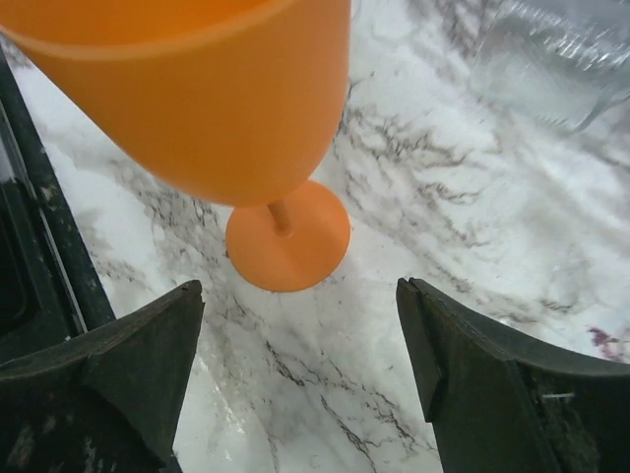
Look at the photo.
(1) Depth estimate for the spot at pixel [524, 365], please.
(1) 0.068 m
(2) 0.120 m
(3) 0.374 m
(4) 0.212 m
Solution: (1) 0.068 m
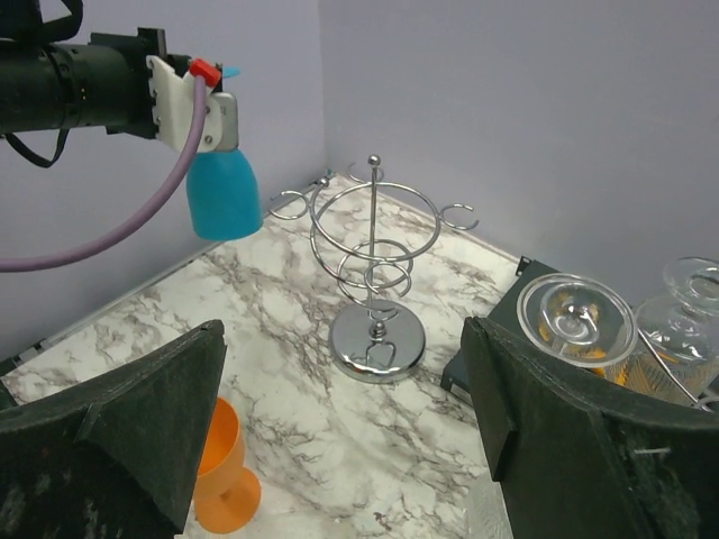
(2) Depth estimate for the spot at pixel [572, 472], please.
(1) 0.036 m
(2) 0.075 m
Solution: (2) 0.075 m
